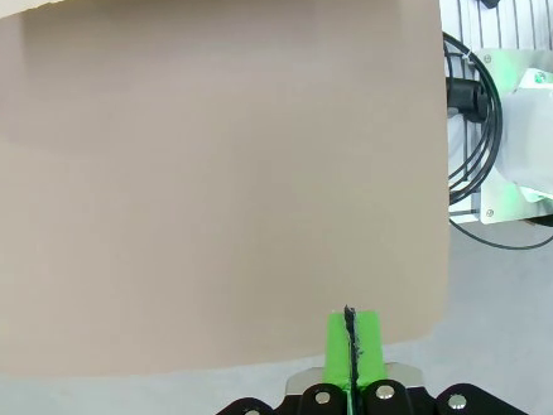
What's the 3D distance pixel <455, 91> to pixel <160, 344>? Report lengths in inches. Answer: approx. 17.9 inches
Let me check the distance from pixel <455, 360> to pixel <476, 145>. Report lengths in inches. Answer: approx. 44.7 inches
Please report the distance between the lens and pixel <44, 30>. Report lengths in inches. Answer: approx. 14.7 inches
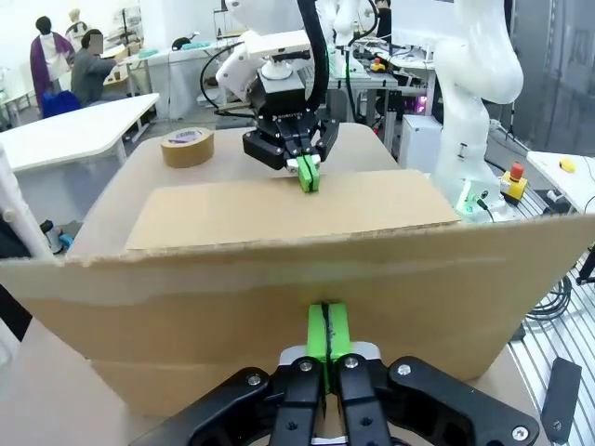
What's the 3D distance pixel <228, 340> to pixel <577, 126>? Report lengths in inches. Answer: approx. 133.7 inches
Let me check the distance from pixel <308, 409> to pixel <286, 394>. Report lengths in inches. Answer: approx. 0.4 inches
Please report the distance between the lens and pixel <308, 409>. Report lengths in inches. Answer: approx. 3.4 inches
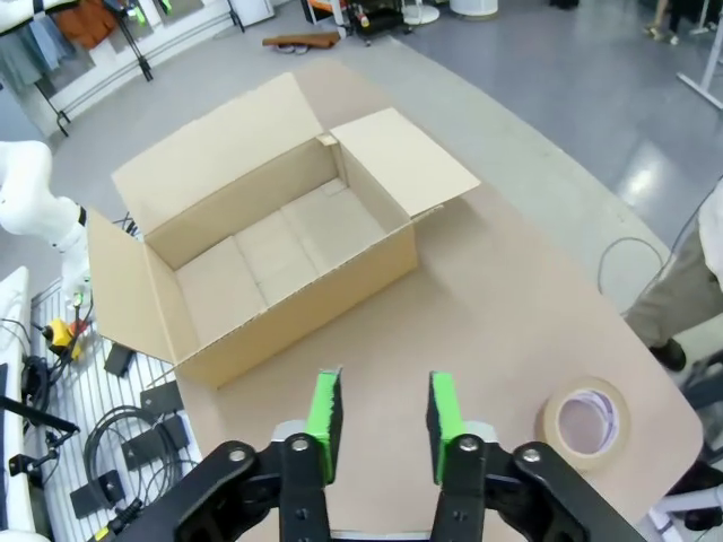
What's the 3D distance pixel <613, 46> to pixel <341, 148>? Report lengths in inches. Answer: approx. 104.0 inches
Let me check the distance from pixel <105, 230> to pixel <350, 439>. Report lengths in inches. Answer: approx. 19.1 inches
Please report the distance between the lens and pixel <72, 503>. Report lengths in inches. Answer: approx. 22.6 inches
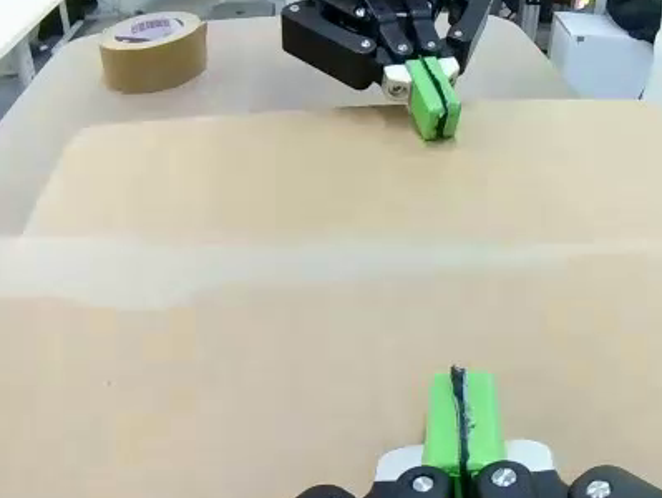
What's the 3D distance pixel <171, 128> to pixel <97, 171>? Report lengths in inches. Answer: approx. 1.9 inches
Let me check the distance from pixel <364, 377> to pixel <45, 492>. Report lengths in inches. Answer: approx. 3.8 inches
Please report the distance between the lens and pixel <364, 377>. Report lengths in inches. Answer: approx. 6.6 inches
